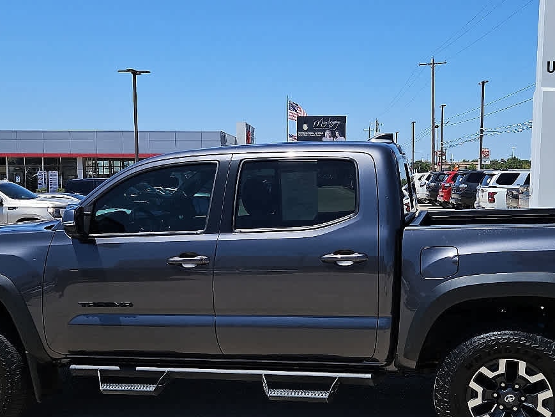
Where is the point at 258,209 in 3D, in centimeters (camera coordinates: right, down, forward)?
(-12, 1, 451)

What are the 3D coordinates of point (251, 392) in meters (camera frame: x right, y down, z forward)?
(-0.21, 1.49, 5.61)

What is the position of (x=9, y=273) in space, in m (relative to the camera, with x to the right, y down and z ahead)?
(-1.77, 0.44, 4.75)

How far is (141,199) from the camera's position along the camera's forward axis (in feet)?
15.5

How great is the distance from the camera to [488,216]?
4702 millimetres

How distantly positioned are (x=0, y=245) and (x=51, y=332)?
0.68 meters

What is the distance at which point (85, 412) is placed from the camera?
5304 mm

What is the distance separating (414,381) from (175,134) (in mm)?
49205

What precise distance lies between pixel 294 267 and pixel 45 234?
1.74 metres

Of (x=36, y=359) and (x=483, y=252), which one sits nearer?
(x=483, y=252)

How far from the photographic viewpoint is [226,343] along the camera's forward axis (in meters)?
4.42

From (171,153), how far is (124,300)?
3.39ft

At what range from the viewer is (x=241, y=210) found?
4.51m

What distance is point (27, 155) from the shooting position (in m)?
51.4

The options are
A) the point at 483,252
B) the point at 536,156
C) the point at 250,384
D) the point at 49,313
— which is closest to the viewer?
the point at 483,252

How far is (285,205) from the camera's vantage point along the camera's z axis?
176 inches

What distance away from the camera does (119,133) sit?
51677 mm

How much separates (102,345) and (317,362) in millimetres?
1437

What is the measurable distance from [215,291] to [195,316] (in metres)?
0.22

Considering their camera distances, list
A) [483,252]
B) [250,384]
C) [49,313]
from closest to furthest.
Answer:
1. [483,252]
2. [49,313]
3. [250,384]

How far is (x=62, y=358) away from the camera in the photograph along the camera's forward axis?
479 centimetres

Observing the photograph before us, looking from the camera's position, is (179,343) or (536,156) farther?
(536,156)

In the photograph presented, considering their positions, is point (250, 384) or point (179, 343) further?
point (250, 384)
